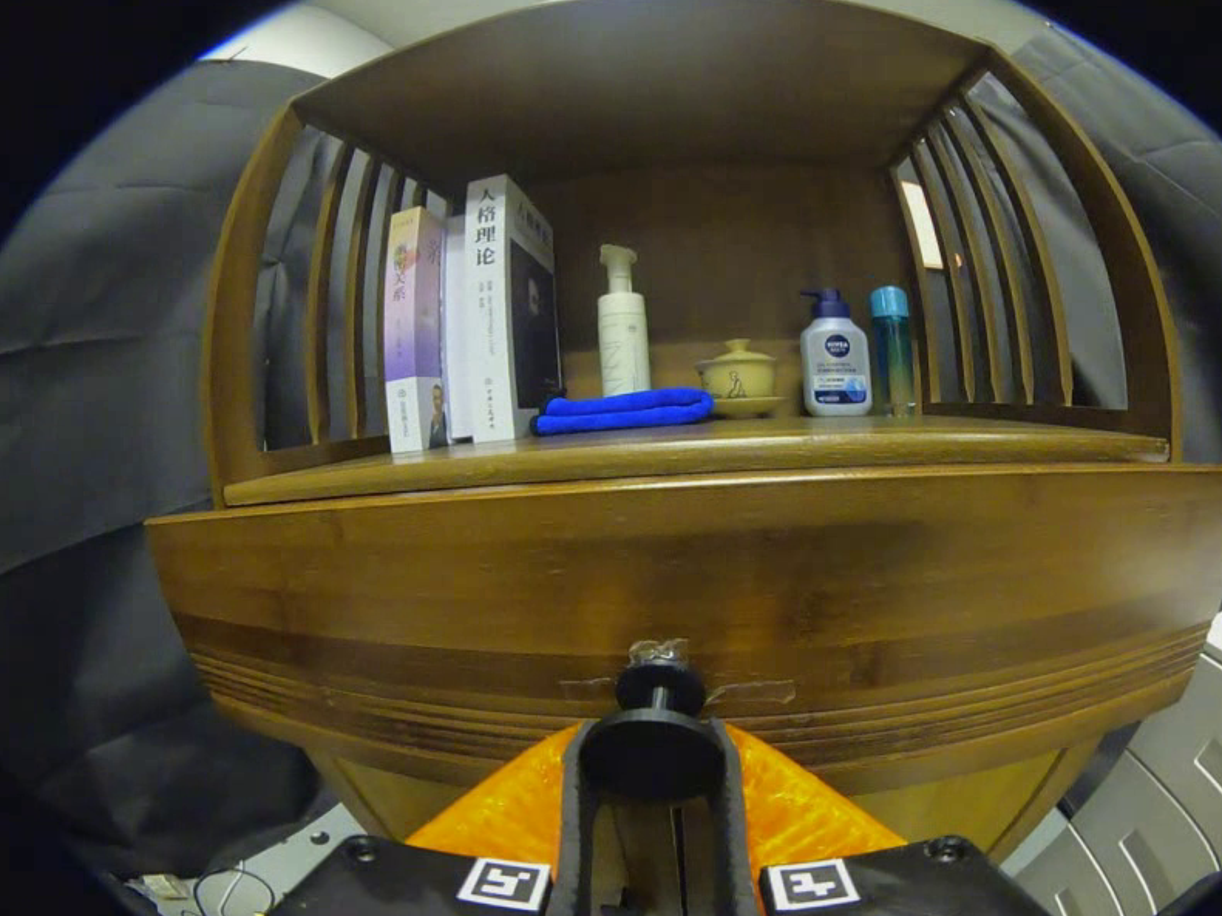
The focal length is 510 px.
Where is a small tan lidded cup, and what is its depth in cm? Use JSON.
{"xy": [739, 374], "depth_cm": 42.7}
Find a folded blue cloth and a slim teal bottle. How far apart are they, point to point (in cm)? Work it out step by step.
Folded blue cloth: pixel (623, 411), depth ≈ 37.8 cm
Slim teal bottle: pixel (893, 348), depth ≈ 41.1 cm
Difference across the image ≈ 26.3 cm
Depth difference = 41.1 - 37.8 = 3.3 cm
Total distance = √(difference across the image² + depth difference²) = √(26.3² + 3.3²) = 26.5 cm
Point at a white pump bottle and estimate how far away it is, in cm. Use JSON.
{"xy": [623, 325], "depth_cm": 41.4}
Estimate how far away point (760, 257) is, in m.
0.476
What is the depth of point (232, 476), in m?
0.229
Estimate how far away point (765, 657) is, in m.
0.163
